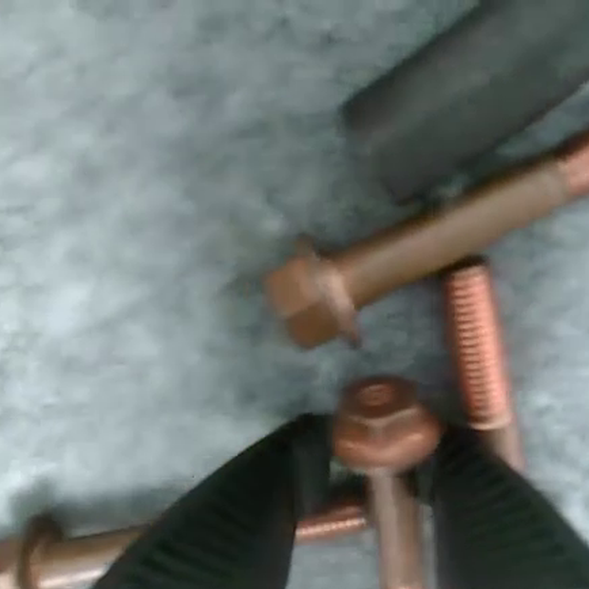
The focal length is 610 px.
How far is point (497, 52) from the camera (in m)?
0.079
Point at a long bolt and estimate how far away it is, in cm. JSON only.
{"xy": [477, 224], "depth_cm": 9.4}
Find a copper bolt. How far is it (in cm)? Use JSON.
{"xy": [395, 544], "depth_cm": 11.8}
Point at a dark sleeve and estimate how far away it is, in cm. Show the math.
Position in the image: (477, 84)
Edge pixels: (442, 33), (513, 134)
Apparent size = sqrt((513 - 442)**2 + (134 - 33)**2) = 123 px
Real size ~ 1.6 cm
Depth = focal length * real size / apparent size = 610 * 1.6 / 123 = 7.9 cm
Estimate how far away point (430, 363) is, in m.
0.115
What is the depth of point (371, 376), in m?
0.114
